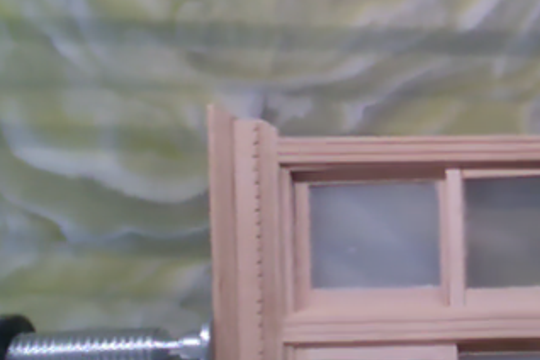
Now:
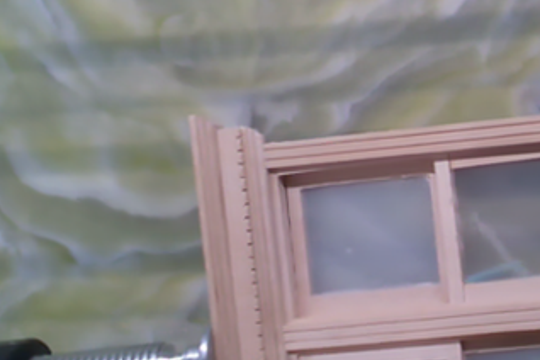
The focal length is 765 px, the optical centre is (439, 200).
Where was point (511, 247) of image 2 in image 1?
[514, 257]
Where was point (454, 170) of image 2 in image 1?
[465, 179]
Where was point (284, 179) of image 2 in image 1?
[294, 174]
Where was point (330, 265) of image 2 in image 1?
[332, 262]
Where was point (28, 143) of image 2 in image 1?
[25, 115]
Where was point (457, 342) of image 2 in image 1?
[454, 344]
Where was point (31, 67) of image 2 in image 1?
[34, 37]
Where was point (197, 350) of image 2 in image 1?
[197, 337]
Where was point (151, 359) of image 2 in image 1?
[147, 343]
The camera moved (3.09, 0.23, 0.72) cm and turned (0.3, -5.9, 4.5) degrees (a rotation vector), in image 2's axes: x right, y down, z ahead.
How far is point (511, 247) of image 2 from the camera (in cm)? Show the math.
In image 1: (514, 257)
Lens distortion: small
With the camera's turn undone = (514, 257) rotated by (-0.3, 5.9, -4.5) degrees = (599, 253)
Shift in x = 599 - 511 = 88 px
Pixels from centre = 599 - 439 = 160 px
Depth = (focal length * move right - pixels from centre * move ahead) / shift = (765 * 3.09 - 160 * 0.72) / 88 = (2363.85 - 115.2) / 88 = 2248.65 / 88 = 25.6 cm
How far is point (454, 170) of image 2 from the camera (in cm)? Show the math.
In image 1: (465, 179)
Lens distortion: small
With the camera's turn undone = (465, 179) rotated by (-0.3, 5.9, -4.5) degrees = (543, 178)
Shift in x = 543 - 454 = 89 px
Pixels from centre = 543 - 439 = 104 px
Depth = (focal length * move right - pixels from centre * move ahead) / shift = (765 * 3.09 - 104 * 0.72) / 89 = (2363.85 - 74.88) / 89 = 2288.97 / 89 = 25.7 cm
